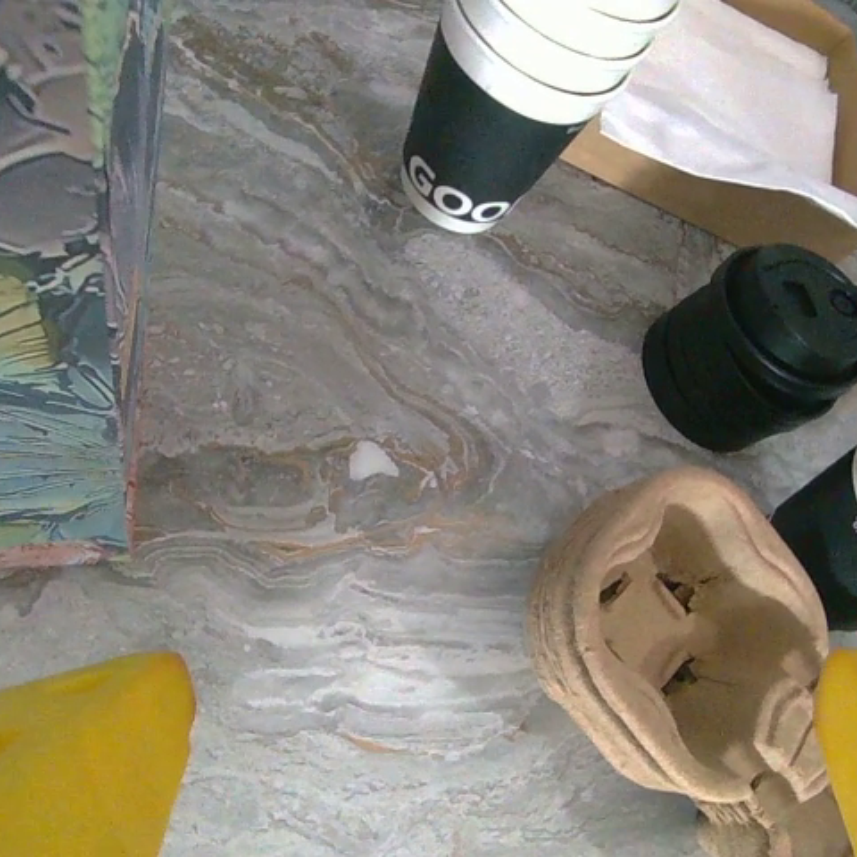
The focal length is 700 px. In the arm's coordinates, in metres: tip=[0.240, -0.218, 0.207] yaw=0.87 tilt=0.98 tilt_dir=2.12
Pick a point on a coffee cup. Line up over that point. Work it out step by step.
Coffee cup: at (490, 129)
Going straight down, the gripper lands at: (274, 744)
Offset right in the picture ≈ 0.042 m
Offset up in the picture ≈ 0.240 m
Picture right, in the arm's axes = (cos(yaw), sin(yaw)) = (cos(0.87), sin(0.87)) = (0.645, 0.764)
Picture up, in the arm's axes = (-sin(yaw), cos(yaw)) = (-0.764, 0.645)
Move = offset right * picture right + offset up * picture up = 0.042 * (0.645, 0.764) + 0.240 * (-0.764, 0.645) = (-0.156, 0.187) m
Goal = tip + move = (0.240, -0.218) + (-0.156, 0.187) = (0.084, -0.031) m
Length of the move = sqrt((-0.156)^2 + 0.187^2) = 0.244 m
Lined up before moving (within 0.02 m)? 0.244 >= 0.02, so no
